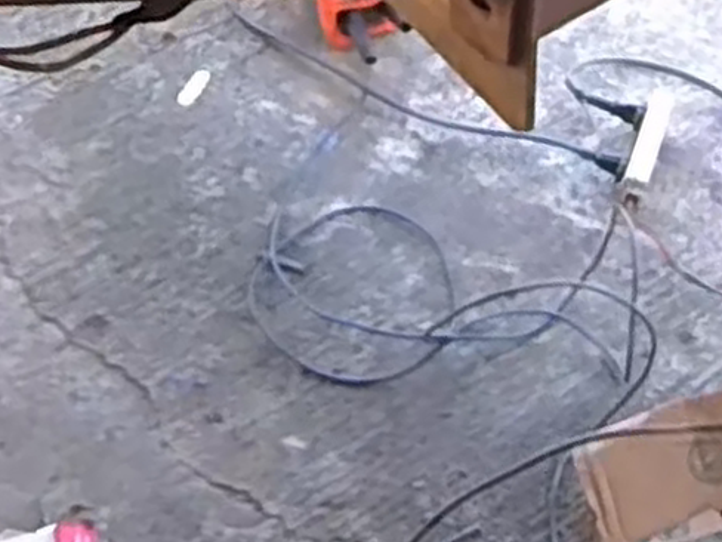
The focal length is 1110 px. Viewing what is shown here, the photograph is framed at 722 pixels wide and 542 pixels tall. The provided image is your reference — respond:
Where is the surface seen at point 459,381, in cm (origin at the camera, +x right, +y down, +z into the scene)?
(9.4, 10.3, 104.4)

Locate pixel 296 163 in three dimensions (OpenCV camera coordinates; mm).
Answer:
(-68, -118, 1236)

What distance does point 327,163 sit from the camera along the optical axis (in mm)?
1229

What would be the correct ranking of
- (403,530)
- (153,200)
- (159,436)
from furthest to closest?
(153,200) → (159,436) → (403,530)

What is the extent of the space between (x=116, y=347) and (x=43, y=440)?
111 mm

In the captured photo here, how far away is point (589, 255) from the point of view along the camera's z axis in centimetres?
109.9

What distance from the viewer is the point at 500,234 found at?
115.1 centimetres

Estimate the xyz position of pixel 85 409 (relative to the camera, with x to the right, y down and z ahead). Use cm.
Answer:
(-25.6, 12.9, 109.2)

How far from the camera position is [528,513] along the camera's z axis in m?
0.966

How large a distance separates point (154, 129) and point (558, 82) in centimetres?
46.4

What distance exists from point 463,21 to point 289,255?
29.30 inches

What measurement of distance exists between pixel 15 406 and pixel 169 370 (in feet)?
0.474

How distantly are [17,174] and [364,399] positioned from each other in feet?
1.673

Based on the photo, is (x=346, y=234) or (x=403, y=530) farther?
(x=346, y=234)

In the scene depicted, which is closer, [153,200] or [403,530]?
[403,530]

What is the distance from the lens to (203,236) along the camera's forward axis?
1.193 metres

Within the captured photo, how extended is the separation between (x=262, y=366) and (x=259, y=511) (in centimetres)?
14.9

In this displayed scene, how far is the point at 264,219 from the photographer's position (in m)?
1.193

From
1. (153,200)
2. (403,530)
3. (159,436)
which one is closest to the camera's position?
(403,530)

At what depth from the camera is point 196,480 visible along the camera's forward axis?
103.6cm

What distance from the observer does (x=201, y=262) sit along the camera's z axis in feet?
3.845

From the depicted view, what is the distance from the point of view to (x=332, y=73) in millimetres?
1311
